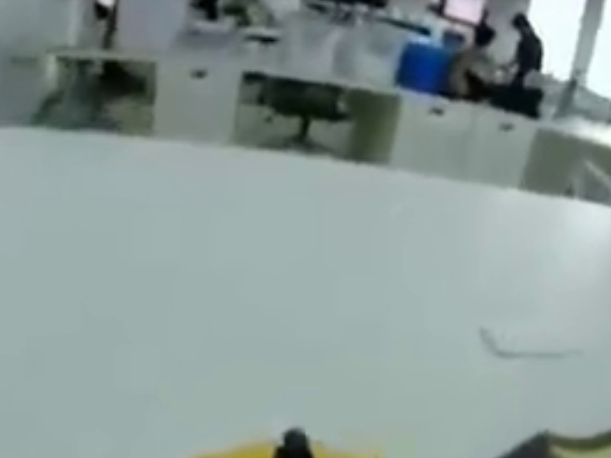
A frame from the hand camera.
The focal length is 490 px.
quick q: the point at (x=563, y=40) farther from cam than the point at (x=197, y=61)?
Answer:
Yes
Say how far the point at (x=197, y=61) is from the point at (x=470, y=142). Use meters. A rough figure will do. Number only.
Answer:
1.4
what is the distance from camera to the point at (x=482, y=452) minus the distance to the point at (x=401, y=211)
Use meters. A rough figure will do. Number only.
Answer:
-0.5
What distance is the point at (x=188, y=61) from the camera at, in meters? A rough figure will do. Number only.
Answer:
2.2
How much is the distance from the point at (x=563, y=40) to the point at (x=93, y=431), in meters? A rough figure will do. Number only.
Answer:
8.1
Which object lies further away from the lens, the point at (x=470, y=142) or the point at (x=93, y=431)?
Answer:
point at (x=470, y=142)
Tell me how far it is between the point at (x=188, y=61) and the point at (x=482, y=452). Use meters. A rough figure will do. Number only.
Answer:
2.1
